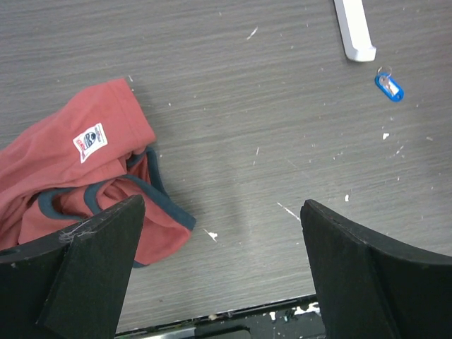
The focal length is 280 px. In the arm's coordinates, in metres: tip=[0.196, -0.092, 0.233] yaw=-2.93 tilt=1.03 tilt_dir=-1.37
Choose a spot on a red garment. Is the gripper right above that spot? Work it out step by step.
Red garment: at (85, 155)
Spot straight below the gripper: (219, 208)
Error right in the image ~ -0.153 m
Error up in the image ~ 0.057 m
Image right, in the arm's axes = (cos(yaw), sin(yaw)) = (cos(-2.93), sin(-2.93)) = (-0.978, -0.210)
Image up, in the arm's axes = (-sin(yaw), cos(yaw)) = (0.210, -0.978)
Move = error right * image right + error up * image up = -0.153 * (-0.978, -0.210) + 0.057 * (0.210, -0.978) = (0.162, -0.024) m
New position = tip + move = (0.196, -0.092) + (0.162, -0.024) = (0.358, -0.116) m
Distance to move = sqrt(0.162**2 + (-0.024)**2) = 0.164 m
Lined up (within 0.02 m)? 0.164 >= 0.02, so no
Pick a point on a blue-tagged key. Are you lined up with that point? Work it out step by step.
Blue-tagged key: at (390, 87)
Spot straight below the gripper: (219, 208)
Error right in the image ~ 0.243 m
Error up in the image ~ 0.173 m
Image right, in the arm's axes = (cos(yaw), sin(yaw)) = (cos(-2.93), sin(-2.93)) = (-0.978, -0.210)
Image up, in the arm's axes = (-sin(yaw), cos(yaw)) = (0.210, -0.978)
Move = error right * image right + error up * image up = 0.243 * (-0.978, -0.210) + 0.173 * (0.210, -0.978) = (-0.201, -0.220) m
New position = tip + move = (0.196, -0.092) + (-0.201, -0.220) = (-0.005, -0.312) m
Distance to move = sqrt((-0.201)**2 + (-0.220)**2) = 0.298 m
Lined up (within 0.02 m)? 0.298 >= 0.02, so no
